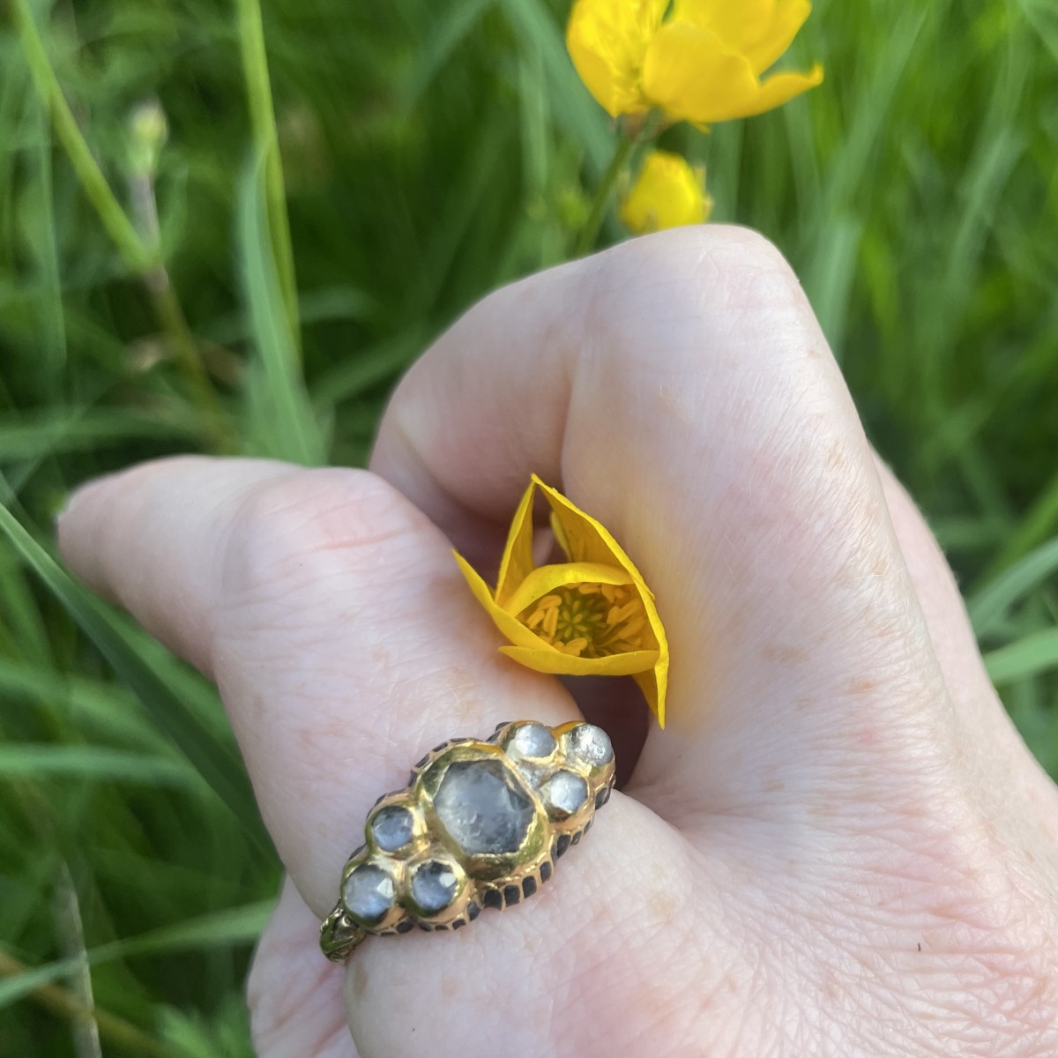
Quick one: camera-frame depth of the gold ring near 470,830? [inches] 2.9 in
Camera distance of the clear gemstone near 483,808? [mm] 74 mm
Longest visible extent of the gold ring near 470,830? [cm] 2.0 cm
